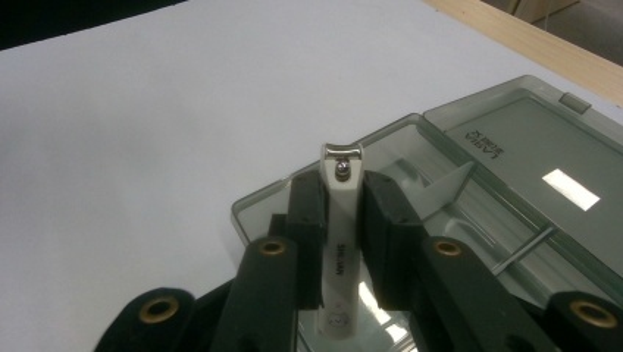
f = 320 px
Identify whichever of the white nail clipper @ (x=340, y=226) and point (x=531, y=163) lies farther from the camera. Use a full sentence.
Answer:
Checking the white nail clipper @ (x=340, y=226) against point (x=531, y=163), the farther from the camera turns out to be point (x=531, y=163).
Let me know the depth of point (x=28, y=195). Report lengths in cm. No need to be exact. Use a full sentence.
Answer:
The camera is separated from point (x=28, y=195) by 23 cm.
How far away from the viewer does point (x=550, y=46) sit (cm)? No need to be exact. Use a full sentence.
Answer:
The camera depth at point (x=550, y=46) is 33 cm.
